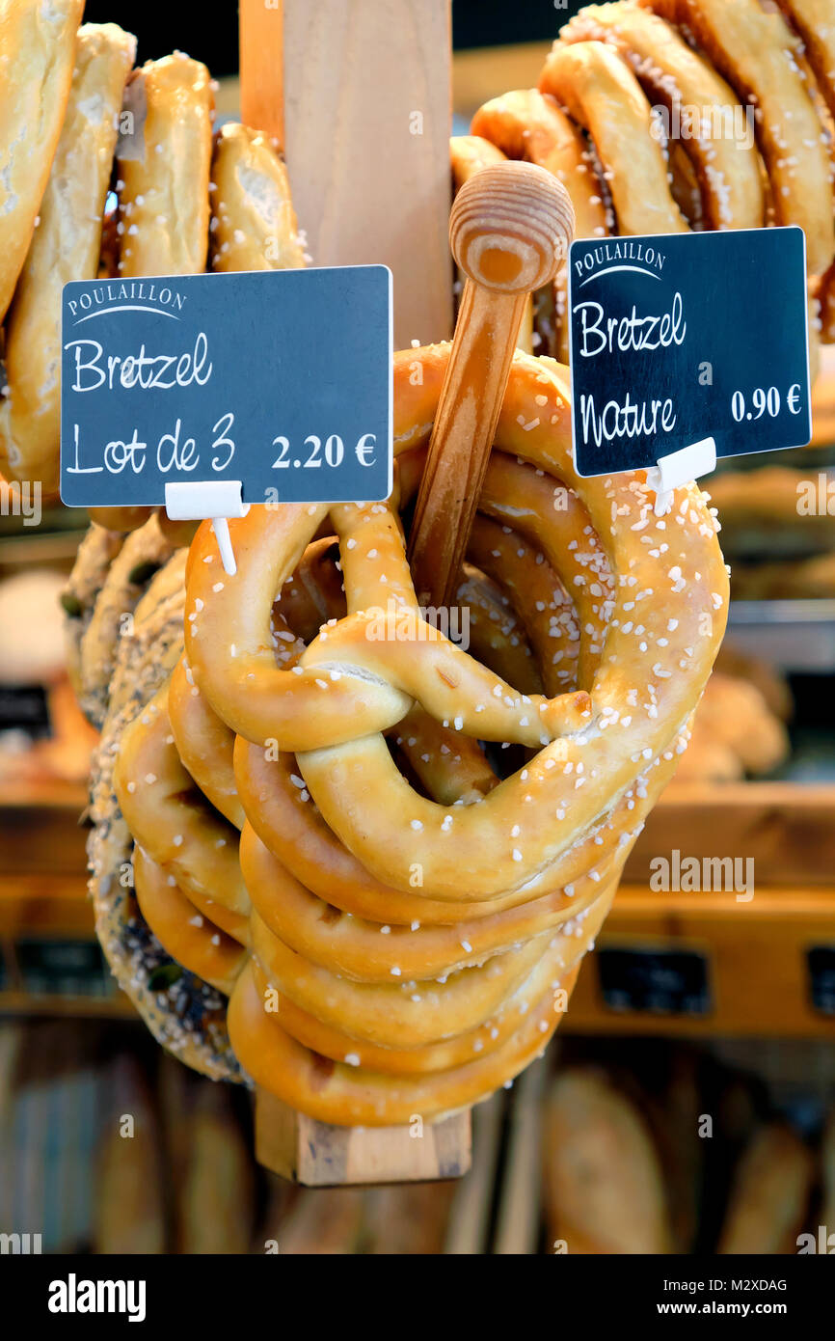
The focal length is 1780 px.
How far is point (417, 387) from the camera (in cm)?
60.3
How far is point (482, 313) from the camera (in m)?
0.55
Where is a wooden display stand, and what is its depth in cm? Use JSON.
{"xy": [357, 1147], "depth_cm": 66.3}
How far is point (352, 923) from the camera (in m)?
0.58
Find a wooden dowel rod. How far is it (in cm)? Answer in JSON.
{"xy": [481, 351], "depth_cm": 55.5}
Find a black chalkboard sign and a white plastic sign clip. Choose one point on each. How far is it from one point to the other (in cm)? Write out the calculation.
Black chalkboard sign: pixel (229, 387), depth ≈ 56.0 cm
White plastic sign clip: pixel (206, 507), depth ≈ 55.6 cm
Gap across the image ≈ 3.9 cm
Depth gap = 56.0 - 55.6 = 0.4 cm
Total distance = sqrt(gap across the image^2 + depth gap^2) = sqrt(3.9^2 + 0.4^2) = 3.9 cm
